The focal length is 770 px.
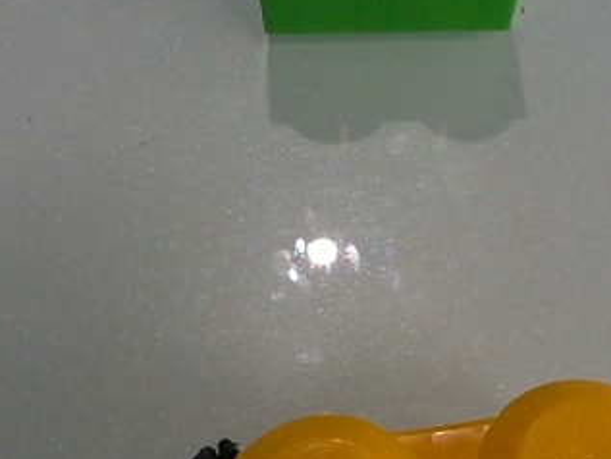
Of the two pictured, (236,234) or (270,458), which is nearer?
(270,458)

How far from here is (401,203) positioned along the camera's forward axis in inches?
6.99

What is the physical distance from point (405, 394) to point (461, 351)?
0.050ft

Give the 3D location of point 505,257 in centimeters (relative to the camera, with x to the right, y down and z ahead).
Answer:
(4.5, 0.6, 16.9)

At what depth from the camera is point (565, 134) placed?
185 mm

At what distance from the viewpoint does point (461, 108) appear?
190 mm

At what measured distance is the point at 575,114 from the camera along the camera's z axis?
188mm

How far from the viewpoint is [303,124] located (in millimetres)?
190

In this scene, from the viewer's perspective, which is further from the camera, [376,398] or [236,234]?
[236,234]

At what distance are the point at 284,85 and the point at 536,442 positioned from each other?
13.0cm

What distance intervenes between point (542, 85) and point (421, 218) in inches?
1.99

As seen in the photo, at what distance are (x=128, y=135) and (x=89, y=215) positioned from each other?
23 mm

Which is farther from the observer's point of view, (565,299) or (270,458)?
(565,299)

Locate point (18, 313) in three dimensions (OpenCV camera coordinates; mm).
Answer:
(-62, 18, 169)

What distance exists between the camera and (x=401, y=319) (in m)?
0.16

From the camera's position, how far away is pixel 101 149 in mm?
190

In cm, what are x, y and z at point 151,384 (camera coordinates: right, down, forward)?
(-3.1, 3.2, 15.9)

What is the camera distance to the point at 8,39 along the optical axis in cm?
20.9

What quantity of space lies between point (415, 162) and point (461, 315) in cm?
4.0

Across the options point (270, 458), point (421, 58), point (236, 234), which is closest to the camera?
point (270, 458)

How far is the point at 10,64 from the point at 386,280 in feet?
0.37

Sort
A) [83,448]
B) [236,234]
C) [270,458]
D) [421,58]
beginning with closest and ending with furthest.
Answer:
[270,458] → [83,448] → [236,234] → [421,58]

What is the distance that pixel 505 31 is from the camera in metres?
0.20
